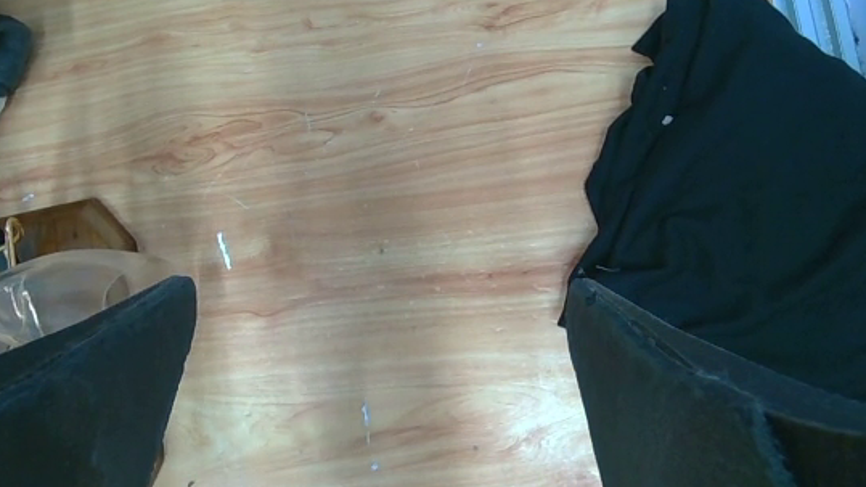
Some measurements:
Robot, how far forward along the tool axis is the black cloth at (x=754, y=188) from your fingertips?
a: 304 mm b: 73 mm c: 149 mm
c
Where's the black cloth at (x=754, y=188) relative to the claw, left or right?
a: left b: right
b
